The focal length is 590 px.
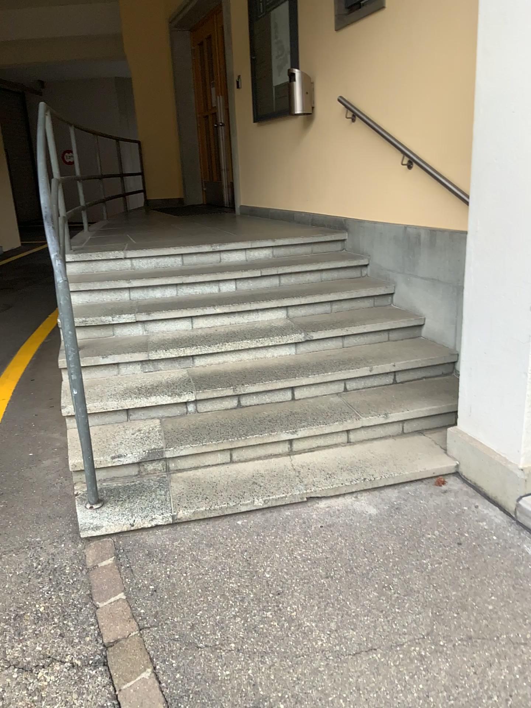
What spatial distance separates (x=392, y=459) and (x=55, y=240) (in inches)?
71.4

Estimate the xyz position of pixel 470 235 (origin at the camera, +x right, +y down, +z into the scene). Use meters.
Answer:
(0.85, -0.46, 2.42)

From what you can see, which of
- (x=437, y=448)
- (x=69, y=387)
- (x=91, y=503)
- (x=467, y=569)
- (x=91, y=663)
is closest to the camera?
(x=91, y=663)

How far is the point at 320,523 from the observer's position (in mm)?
2465

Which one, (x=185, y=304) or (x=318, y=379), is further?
(x=185, y=304)

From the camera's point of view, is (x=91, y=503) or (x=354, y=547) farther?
(x=91, y=503)

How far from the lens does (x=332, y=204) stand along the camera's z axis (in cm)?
457

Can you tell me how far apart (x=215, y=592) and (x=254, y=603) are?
0.15 metres

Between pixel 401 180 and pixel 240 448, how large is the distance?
6.52 feet

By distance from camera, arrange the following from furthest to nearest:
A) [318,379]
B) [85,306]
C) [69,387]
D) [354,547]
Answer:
[85,306] → [318,379] → [69,387] → [354,547]

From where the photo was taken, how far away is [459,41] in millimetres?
3025

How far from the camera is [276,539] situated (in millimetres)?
2373

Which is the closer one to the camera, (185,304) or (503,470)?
(503,470)

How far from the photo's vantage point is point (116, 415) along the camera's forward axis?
117 inches

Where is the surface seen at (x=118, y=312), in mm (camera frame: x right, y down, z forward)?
(-886, -205, 3580)

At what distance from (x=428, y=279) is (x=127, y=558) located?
2292mm

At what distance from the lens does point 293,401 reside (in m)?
3.12

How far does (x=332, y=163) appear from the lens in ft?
14.7

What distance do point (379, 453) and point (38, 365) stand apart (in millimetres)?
2945

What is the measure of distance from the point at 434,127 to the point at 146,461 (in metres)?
2.38

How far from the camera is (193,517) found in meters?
2.49

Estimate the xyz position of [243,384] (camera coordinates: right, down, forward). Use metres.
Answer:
(-0.11, 0.21, 3.20)

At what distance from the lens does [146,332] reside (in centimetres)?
344
